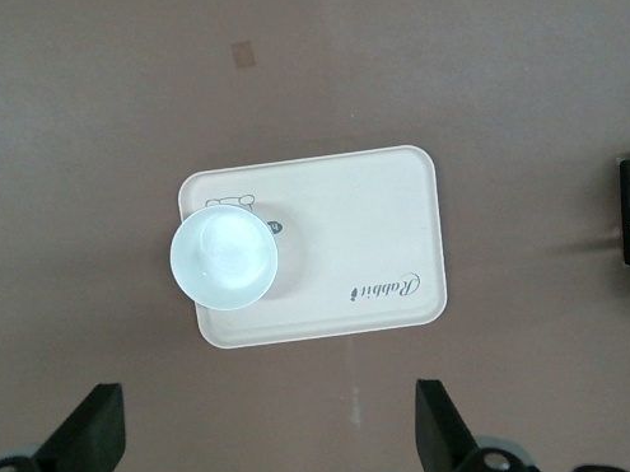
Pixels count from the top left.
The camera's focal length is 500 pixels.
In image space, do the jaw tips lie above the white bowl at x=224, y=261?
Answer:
no
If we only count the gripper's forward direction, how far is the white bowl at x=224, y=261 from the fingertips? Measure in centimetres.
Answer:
~42 centimeters
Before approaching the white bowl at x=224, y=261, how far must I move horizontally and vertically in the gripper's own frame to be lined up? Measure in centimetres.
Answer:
8 centimeters left; 4 centimeters down
